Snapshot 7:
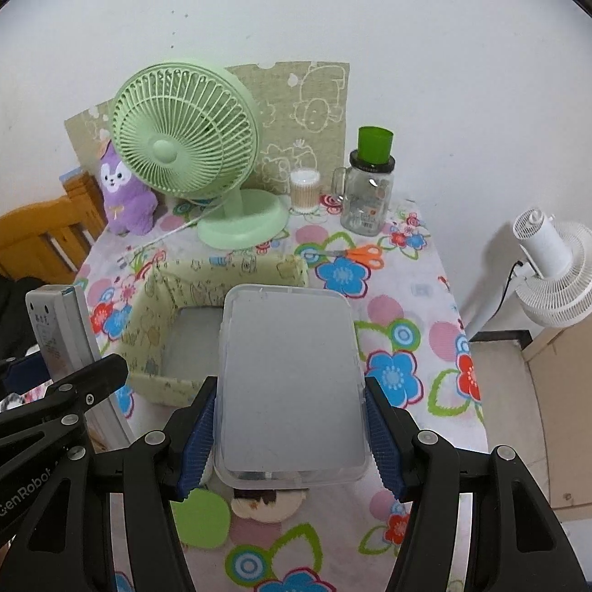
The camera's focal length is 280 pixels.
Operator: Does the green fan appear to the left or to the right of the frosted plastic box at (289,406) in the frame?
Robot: Left
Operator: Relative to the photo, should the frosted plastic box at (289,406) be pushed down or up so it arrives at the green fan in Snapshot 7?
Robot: Up
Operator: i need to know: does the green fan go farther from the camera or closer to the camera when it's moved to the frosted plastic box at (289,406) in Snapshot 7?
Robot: Closer
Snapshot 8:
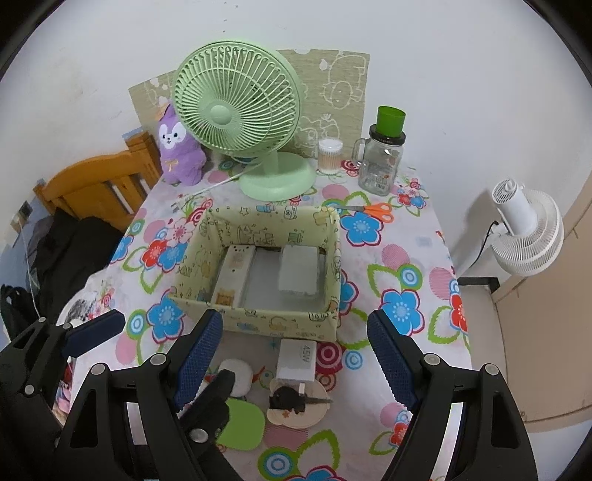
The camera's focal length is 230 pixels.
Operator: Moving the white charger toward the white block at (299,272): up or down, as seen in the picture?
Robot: Up
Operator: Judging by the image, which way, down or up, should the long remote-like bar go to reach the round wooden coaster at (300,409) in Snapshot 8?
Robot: Down
